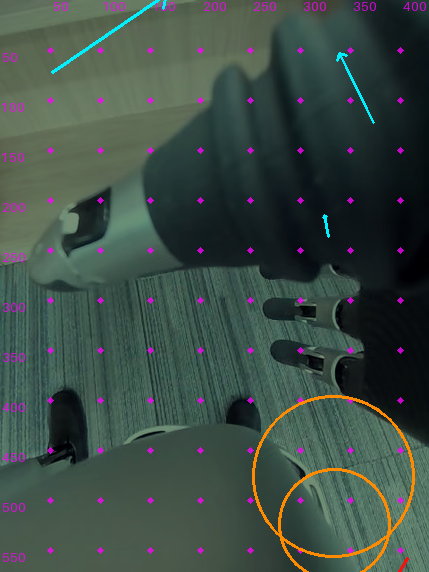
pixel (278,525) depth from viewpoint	10 cm
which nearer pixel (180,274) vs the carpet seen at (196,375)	The carpet seen at (196,375)
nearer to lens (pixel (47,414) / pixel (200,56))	Pixel (47,414)
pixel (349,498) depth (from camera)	48 cm
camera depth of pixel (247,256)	6 cm
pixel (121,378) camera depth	57 cm
